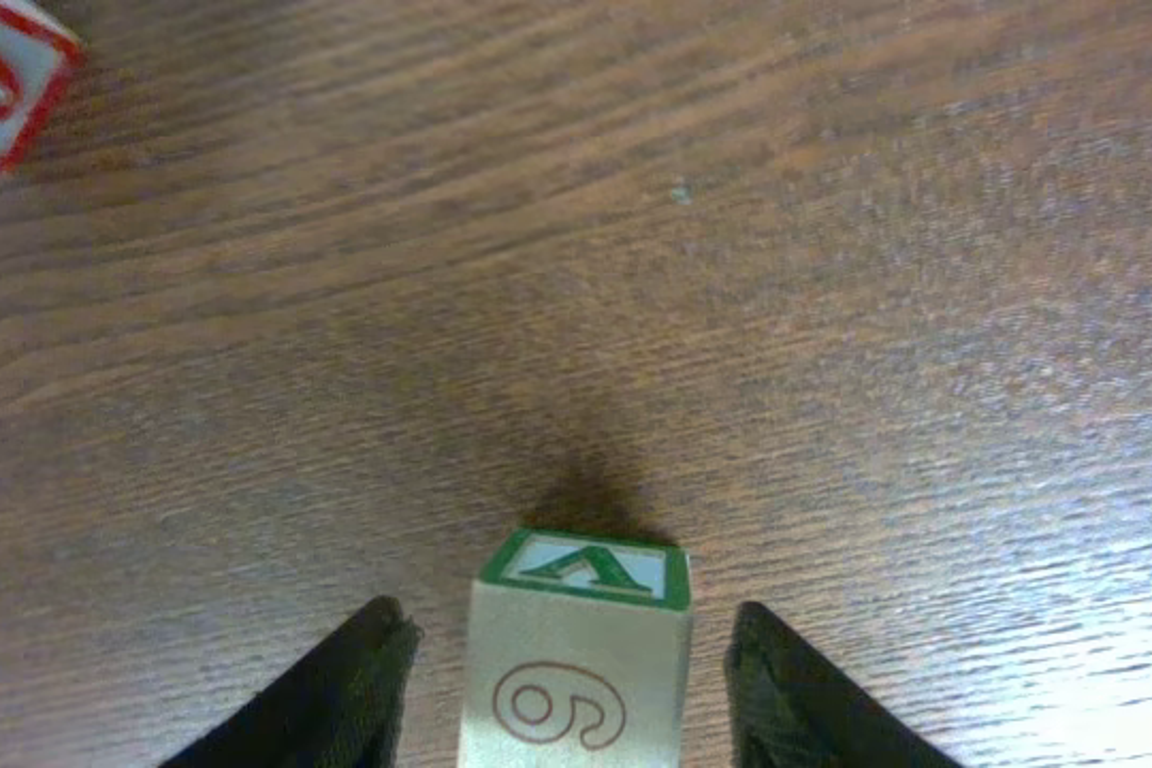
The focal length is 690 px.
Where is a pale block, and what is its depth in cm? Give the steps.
Pixel: (581, 619)
Endpoints: (469, 646), (686, 663)
Size in the image = √((686 - 469)² + (663 - 646)²) = 218 px
Real size ≈ 2.8 cm
Distance from the camera = focal length · real size / size in the image = 690 · 2.8 / 218 = 8.9 cm
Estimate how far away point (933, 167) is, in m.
0.110
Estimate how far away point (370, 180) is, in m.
0.123
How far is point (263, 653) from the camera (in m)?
0.130
